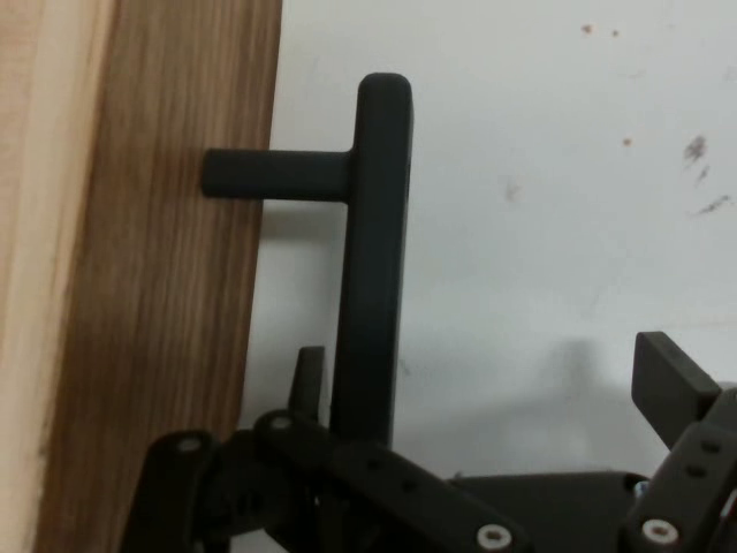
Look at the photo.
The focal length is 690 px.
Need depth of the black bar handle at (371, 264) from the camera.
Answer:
~17.3 centimeters
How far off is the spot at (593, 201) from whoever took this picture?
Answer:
~22.9 centimeters
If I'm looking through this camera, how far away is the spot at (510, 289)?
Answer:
~22.6 centimeters
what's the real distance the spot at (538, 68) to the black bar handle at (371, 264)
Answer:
~11.3 centimeters
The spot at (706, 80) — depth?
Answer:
~23.3 centimeters
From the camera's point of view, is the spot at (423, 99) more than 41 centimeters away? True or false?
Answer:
false
